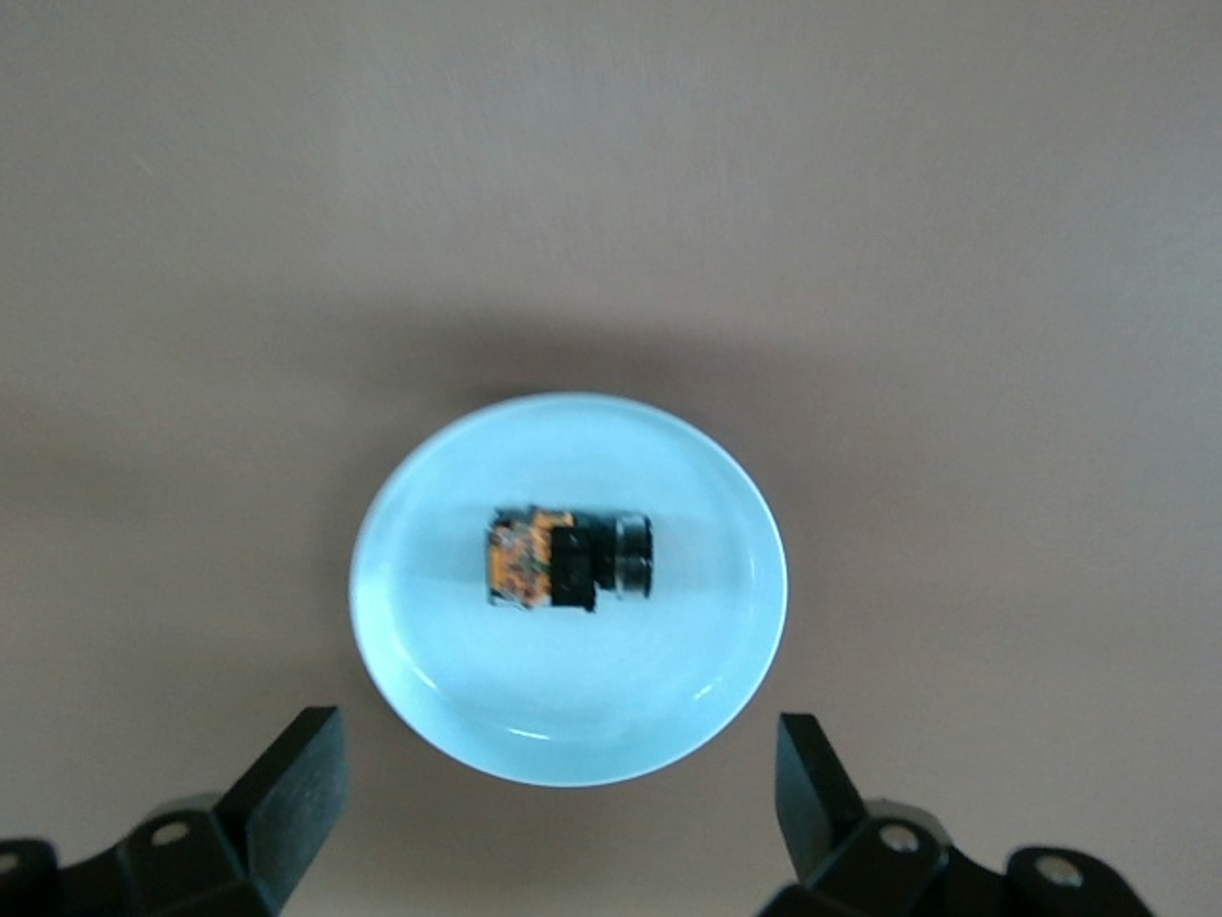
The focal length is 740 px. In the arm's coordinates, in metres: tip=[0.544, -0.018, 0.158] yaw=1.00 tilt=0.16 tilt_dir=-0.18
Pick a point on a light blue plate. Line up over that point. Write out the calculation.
Light blue plate: pixel (545, 696)
Going straight down, the gripper lands at: (562, 508)
Gap right in the picture ≈ -0.011 m
Gap up in the picture ≈ -0.095 m
Picture right, in the arm's axes = (cos(yaw), sin(yaw)) = (cos(1.00), sin(1.00)) = (0.540, 0.841)
Picture up, in the arm's axes = (-sin(yaw), cos(yaw)) = (-0.841, 0.540)
Move = gap right × picture right + gap up × picture up = -0.011 × (0.540, 0.841) + (-0.095) × (-0.841, 0.540) = (0.074, -0.061) m
Target = tip + move = (0.544, -0.018) + (0.074, -0.061) = (0.618, -0.079) m
Length of the move = √(0.074² + (-0.061)²) = 0.096 m
Lined up to begin with (within 0.02 m)? 0.096 ≥ 0.02, so no
